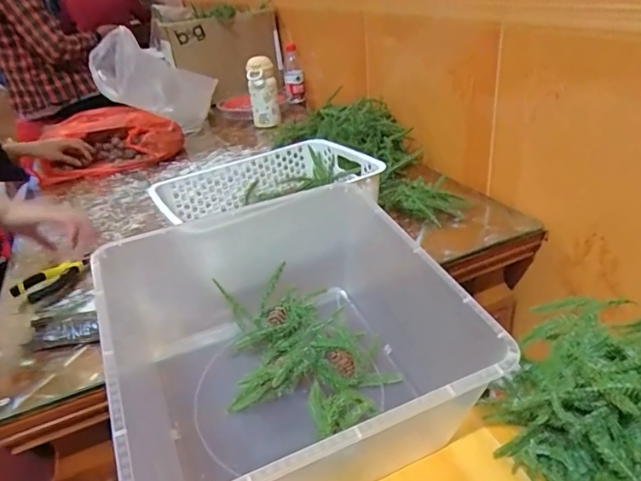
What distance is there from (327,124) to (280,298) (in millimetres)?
662

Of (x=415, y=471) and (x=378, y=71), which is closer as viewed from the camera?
(x=415, y=471)

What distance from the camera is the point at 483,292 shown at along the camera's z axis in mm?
817

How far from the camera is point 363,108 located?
1067mm

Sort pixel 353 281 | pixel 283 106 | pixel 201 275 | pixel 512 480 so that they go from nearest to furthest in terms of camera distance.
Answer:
pixel 512 480 → pixel 201 275 → pixel 353 281 → pixel 283 106

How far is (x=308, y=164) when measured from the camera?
2.867 feet

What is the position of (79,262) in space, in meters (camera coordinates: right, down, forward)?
(-0.380, 0.034, 0.762)

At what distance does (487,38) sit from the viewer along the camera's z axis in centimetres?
100.6

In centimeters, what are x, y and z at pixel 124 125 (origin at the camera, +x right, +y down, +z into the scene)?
(-53.3, -31.1, 130.8)

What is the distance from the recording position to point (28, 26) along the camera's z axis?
5.997 ft

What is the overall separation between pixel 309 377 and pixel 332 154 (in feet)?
1.381

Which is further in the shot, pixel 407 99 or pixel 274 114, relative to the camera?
pixel 274 114

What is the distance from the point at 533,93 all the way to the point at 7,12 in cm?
206.0

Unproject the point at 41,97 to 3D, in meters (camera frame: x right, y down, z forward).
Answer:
(-1.242, -0.635, 2.147)

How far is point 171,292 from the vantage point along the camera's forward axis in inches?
23.34

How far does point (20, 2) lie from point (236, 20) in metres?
0.956

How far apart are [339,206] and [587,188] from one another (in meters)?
0.394

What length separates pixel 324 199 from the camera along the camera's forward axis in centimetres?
59.1

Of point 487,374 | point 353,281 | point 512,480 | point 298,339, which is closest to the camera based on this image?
point 487,374

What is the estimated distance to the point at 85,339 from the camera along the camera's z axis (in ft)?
1.960

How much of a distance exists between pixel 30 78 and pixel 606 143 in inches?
85.61

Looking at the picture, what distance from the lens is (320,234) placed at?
63.6cm
